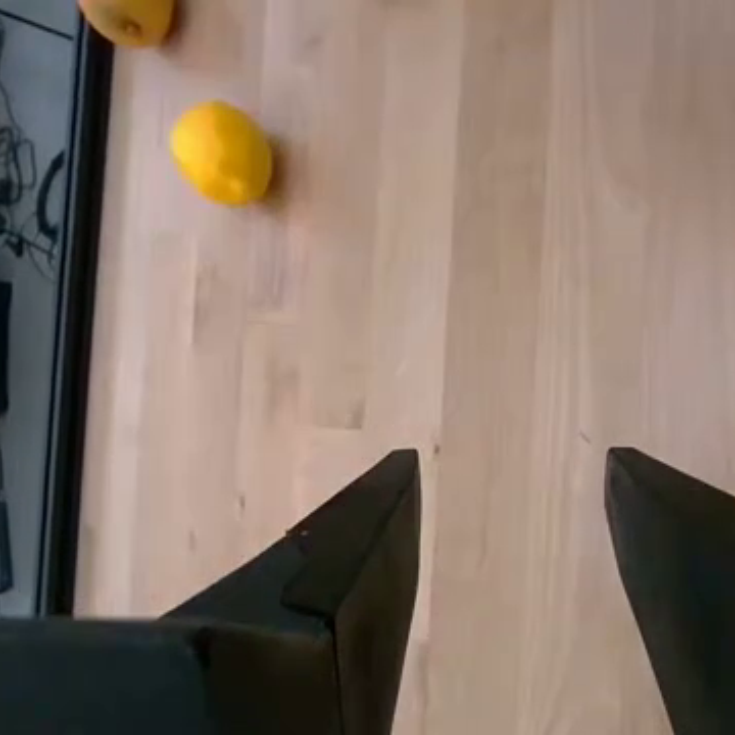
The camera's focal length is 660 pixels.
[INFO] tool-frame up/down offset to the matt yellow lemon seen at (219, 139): up by 53 mm
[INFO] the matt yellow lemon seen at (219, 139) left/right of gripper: left
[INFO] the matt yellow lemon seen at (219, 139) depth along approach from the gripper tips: 276 mm
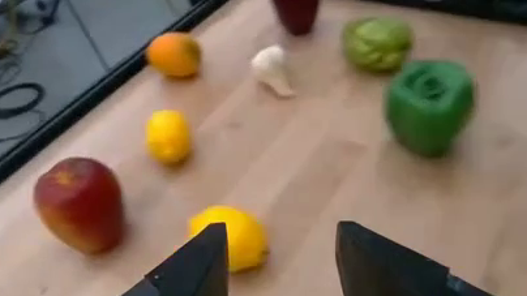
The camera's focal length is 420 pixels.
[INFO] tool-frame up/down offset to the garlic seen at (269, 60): up by 7 mm
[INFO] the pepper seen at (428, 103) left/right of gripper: right
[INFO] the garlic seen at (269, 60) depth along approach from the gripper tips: 434 mm
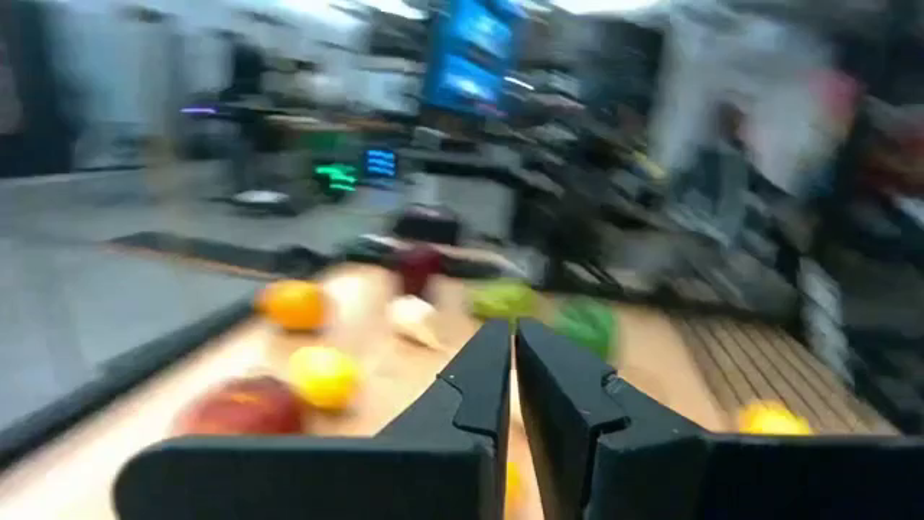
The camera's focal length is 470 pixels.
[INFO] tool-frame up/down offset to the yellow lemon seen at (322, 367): down by 171 mm
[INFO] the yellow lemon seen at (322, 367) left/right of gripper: left
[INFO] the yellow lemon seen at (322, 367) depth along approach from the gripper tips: 261 mm
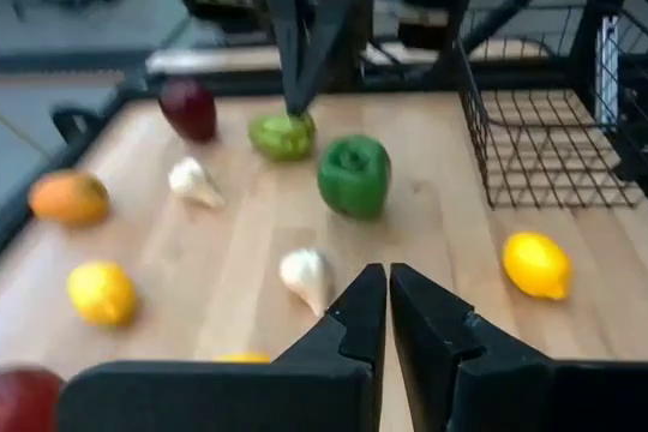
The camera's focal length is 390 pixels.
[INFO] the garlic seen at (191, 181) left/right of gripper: left
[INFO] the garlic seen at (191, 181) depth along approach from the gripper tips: 342 mm
